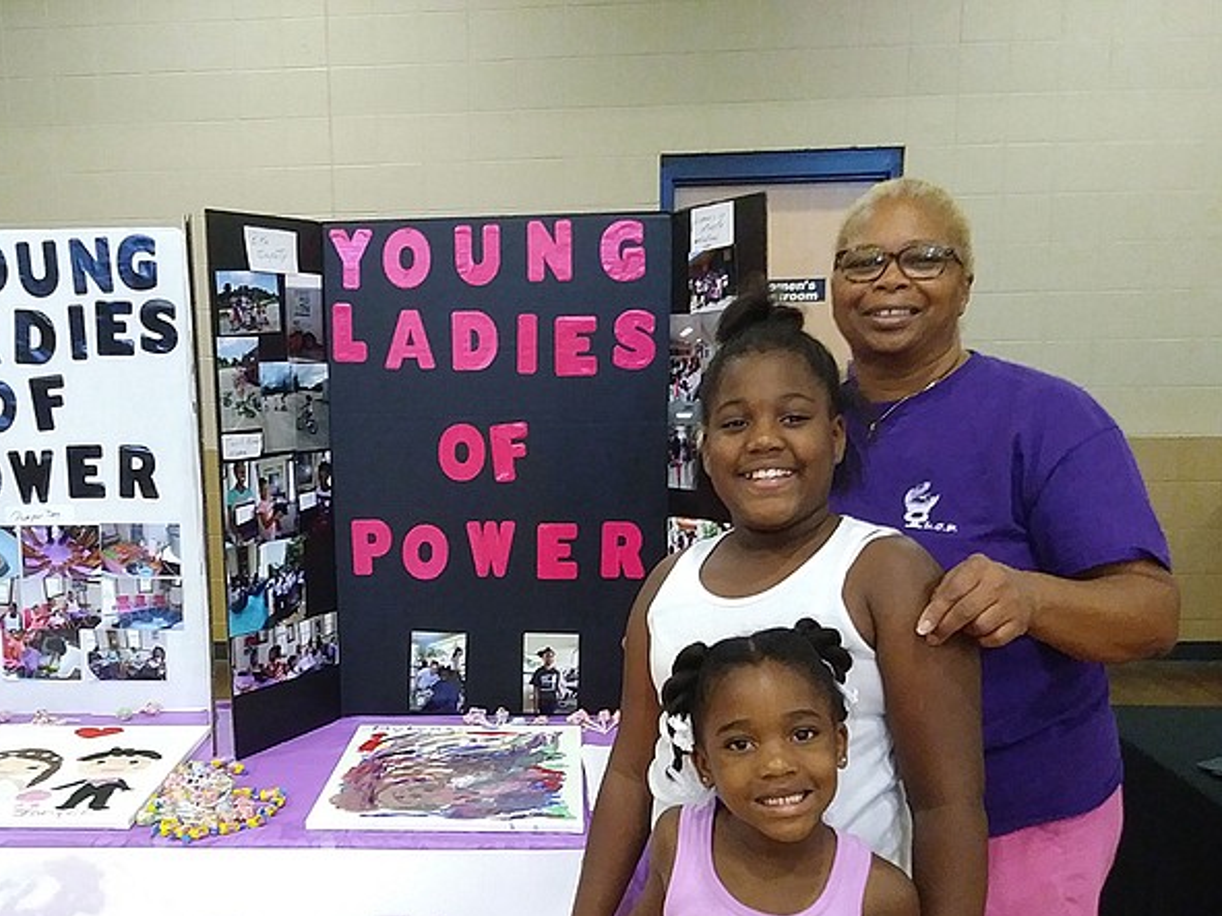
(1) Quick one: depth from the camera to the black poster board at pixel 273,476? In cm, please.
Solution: 272.3 cm
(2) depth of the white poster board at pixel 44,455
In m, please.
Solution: 2.874 m
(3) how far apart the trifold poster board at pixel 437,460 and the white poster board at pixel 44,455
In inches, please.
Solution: 28.1 in
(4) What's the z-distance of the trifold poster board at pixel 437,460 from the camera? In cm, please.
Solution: 285.8 cm
